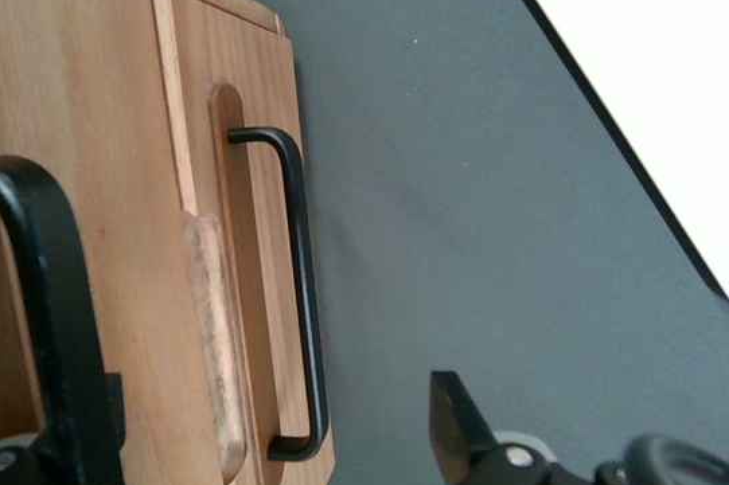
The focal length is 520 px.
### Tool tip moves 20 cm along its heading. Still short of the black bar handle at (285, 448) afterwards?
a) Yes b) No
b) No

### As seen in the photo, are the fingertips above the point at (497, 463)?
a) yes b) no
a) yes

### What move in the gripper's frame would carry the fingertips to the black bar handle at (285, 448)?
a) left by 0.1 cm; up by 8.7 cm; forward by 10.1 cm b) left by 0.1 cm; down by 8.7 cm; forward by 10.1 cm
b) left by 0.1 cm; down by 8.7 cm; forward by 10.1 cm

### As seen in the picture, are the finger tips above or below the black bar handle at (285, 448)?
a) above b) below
a) above

